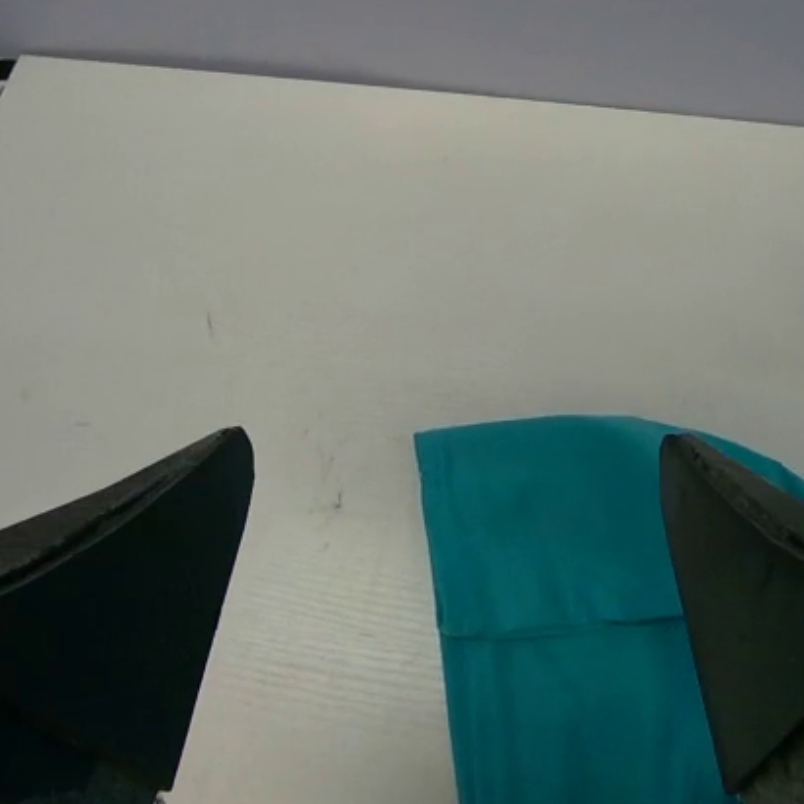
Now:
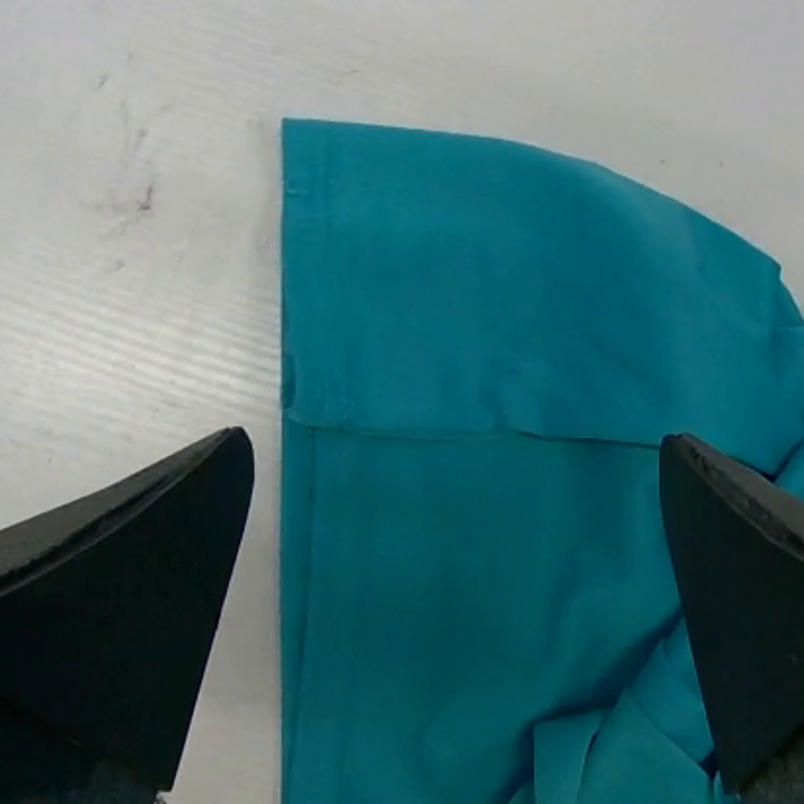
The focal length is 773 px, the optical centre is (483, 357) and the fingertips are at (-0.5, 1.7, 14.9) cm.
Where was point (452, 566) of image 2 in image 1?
[575, 732]
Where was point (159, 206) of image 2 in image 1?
[346, 503]
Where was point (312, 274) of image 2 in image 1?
[445, 532]
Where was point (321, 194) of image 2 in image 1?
[444, 477]
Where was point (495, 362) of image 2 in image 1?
[581, 570]
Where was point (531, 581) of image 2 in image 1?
[638, 738]
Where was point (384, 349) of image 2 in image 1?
[501, 575]
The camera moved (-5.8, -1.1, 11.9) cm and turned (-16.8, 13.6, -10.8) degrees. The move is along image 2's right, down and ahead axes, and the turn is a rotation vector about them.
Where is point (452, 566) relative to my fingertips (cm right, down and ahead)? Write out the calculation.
Match in image 1: (575, 732)
Lens distortion: small
Without the rotation = (575, 732) rotated by (16.8, -13.6, 10.8) degrees = (345, 476)
Disparity in x = 345 − 452 = -107 px
Pixels from centre = 345 − 483 = -138 px
Depth = (focal length × move right − pixels from centre × move ahead) ÷ disparity = (773 × (-5.8) − (-138) × 11.9) ÷ (-107) = (-4483.4 − (-1642.2)) ÷ (-107) = -2841.2 ÷ (-107) = 26.6 cm
Right of the camera = (x − centre x) × depth ÷ focal length = (452 − 483) × 26.6 ÷ 773 = -1.1 cm
Down from the camera = (y − centre y) × depth ÷ focal length = (566 − 357) × 26.6 ÷ 773 = 7.2 cm
From the fingertips = (right, down, depth) − fingertips = (-1.1, 7.2, 26.6) − (-0.5, 1.7, 14.9) = (-0.6, 5.5, 11.7) cm
Between the fingers? no
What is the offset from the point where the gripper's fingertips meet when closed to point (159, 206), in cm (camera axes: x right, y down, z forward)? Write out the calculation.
Match in image 1: (346, 503)
Lens distortion: small, but the shift is too small to rely on once the turn is undone
Estimated depth ≈ 25.7 cm
Right of the camera ≈ -10.9 cm
Down from the camera ≈ -5.1 cm
From the fingertips = (right, down, depth) − fingertips = (-10.9, -5.1, 25.7) − (-0.5, 1.7, 14.9) = (-10.4, -6.8, 10.8) cm
Between the fingers? no
